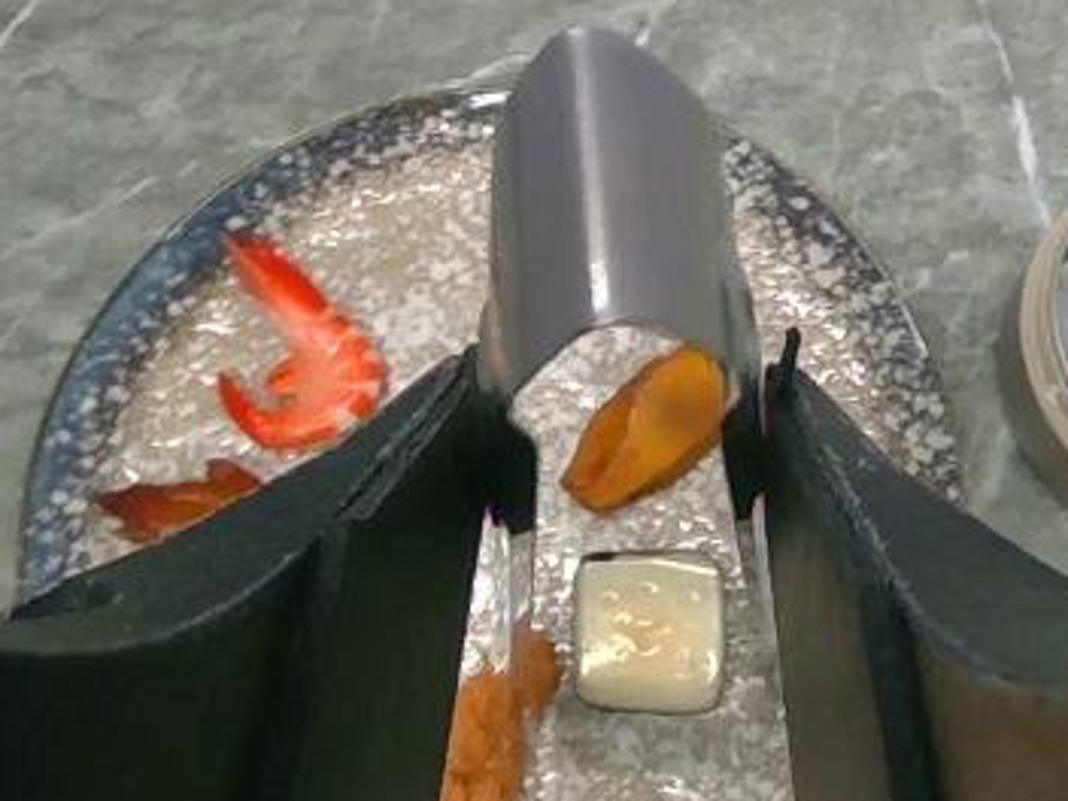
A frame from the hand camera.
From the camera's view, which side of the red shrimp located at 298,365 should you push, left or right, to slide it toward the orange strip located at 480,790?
left
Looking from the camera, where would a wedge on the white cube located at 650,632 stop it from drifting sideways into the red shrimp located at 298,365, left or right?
left
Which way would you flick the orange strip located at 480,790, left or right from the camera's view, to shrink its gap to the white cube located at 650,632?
right
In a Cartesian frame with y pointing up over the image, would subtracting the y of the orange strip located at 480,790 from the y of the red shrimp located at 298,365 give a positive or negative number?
positive
